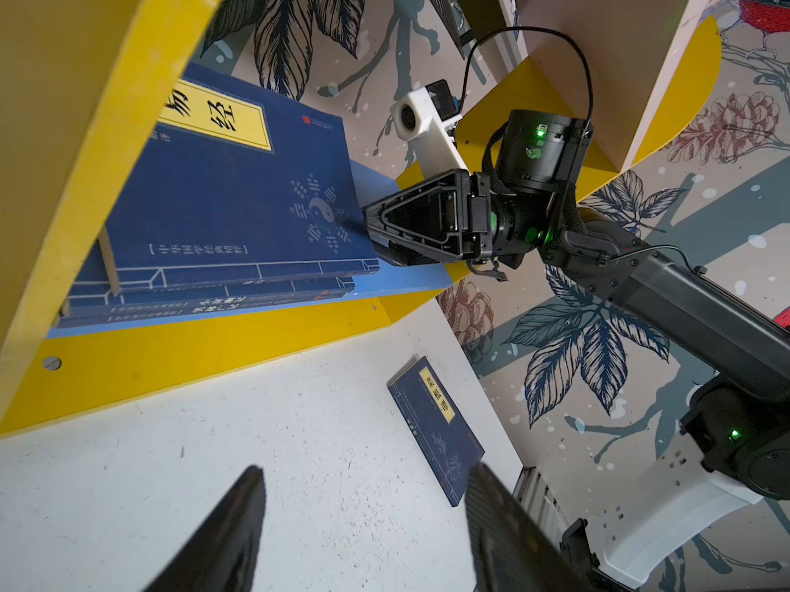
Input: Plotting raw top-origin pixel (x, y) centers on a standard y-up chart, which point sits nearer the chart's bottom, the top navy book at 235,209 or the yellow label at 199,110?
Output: The yellow label.
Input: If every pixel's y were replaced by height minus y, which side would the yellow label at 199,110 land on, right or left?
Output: Left.
